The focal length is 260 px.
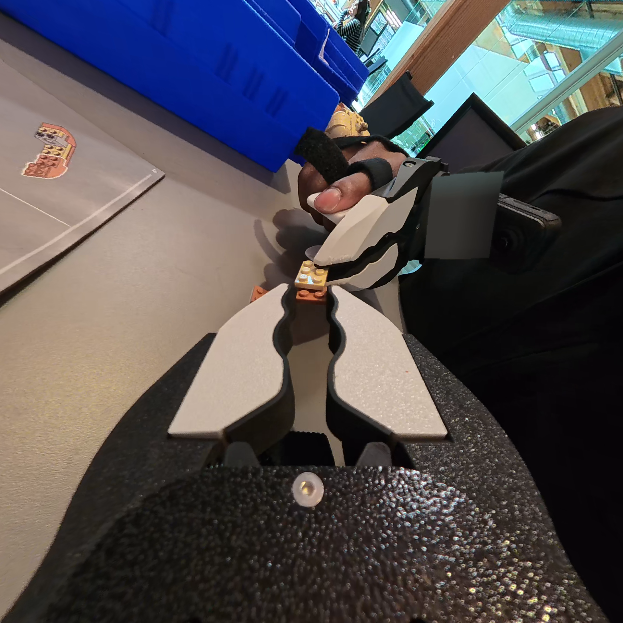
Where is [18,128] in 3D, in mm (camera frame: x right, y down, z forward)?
(-161, -100, 143)

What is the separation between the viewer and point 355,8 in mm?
3250

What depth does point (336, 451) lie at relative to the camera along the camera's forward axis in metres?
0.175

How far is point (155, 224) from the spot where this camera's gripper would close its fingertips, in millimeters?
115

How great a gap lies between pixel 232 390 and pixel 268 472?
2.7cm

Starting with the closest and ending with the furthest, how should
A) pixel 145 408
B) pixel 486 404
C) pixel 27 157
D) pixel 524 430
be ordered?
pixel 145 408 < pixel 27 157 < pixel 524 430 < pixel 486 404

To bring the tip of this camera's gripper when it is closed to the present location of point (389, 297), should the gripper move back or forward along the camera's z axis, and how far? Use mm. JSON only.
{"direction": "forward", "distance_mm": 202}

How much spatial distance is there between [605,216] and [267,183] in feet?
1.009

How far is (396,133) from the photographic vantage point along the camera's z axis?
32.40 inches

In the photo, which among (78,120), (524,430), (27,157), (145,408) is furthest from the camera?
(524,430)

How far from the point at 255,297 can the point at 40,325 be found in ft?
0.352

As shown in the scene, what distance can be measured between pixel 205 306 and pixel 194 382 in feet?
0.328

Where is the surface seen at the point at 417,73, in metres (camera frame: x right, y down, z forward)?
(0.521, -1.169, 1.282)

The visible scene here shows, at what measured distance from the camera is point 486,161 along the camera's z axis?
72.8cm

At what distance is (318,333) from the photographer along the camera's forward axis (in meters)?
0.221

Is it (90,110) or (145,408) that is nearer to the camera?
(145,408)

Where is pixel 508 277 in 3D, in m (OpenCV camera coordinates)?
(0.189, -0.032, 0.250)

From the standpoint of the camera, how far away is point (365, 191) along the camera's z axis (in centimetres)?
16.3

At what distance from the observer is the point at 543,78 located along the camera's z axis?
10.576ft

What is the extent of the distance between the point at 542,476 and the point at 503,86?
15.856 ft

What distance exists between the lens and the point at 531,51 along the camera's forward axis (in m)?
3.587

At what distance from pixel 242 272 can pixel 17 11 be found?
0.729 feet

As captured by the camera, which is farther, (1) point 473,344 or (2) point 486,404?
(1) point 473,344

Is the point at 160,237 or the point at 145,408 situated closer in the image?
the point at 145,408

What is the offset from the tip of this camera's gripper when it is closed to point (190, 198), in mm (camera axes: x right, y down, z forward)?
(-93, -76, 60)

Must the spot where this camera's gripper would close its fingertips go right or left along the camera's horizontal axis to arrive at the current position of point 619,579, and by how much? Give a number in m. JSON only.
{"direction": "right", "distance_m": 0.172}

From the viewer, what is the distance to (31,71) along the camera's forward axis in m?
0.167
